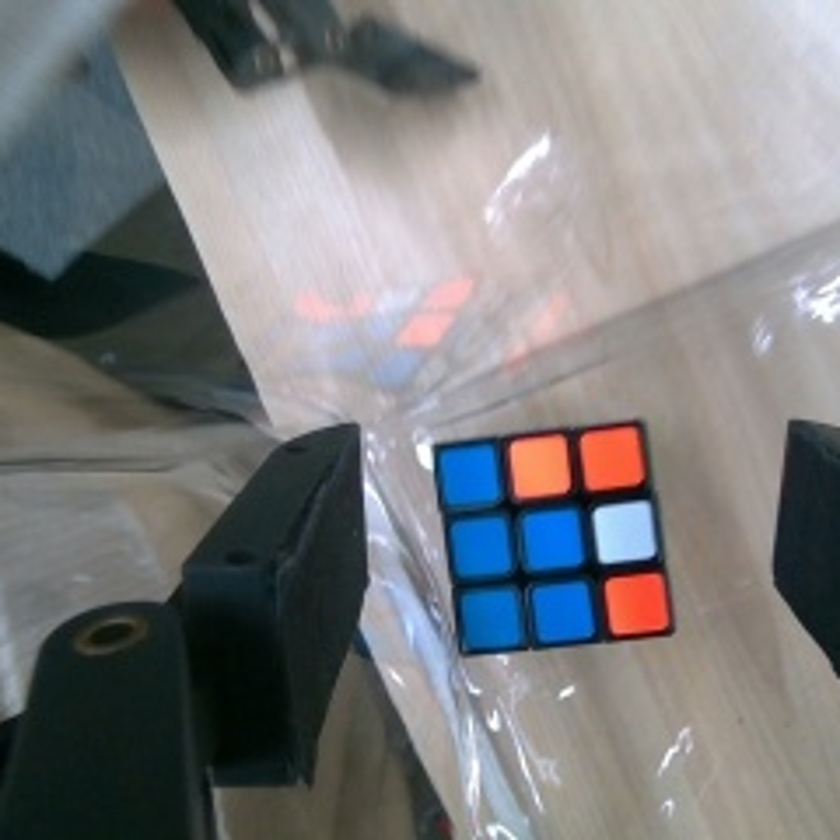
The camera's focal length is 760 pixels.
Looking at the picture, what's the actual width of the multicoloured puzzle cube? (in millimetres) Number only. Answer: 54
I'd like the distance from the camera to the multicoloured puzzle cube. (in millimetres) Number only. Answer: 193
